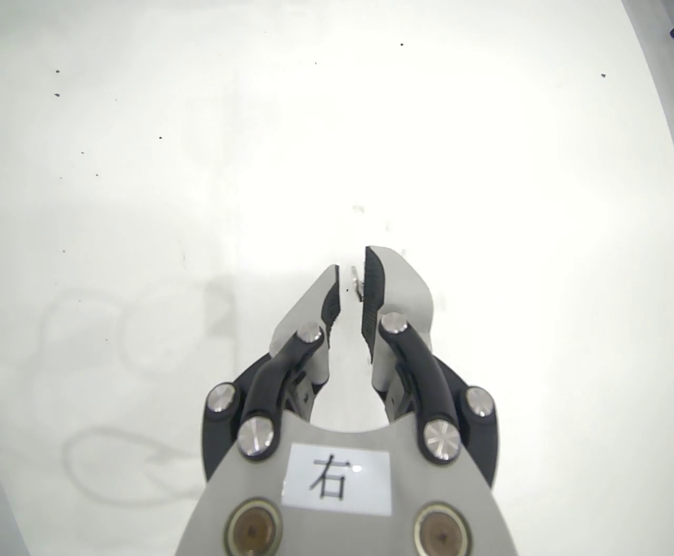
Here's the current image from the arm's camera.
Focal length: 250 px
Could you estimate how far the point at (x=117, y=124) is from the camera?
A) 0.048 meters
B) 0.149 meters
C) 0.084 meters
B
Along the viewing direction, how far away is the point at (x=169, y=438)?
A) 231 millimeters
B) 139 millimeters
B
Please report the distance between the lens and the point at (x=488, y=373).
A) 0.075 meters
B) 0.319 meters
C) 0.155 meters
C
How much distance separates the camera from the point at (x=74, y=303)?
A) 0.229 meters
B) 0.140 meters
B
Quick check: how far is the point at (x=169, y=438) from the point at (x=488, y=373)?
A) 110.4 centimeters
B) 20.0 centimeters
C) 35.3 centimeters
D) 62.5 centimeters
B
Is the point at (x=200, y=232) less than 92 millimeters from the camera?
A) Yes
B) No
B
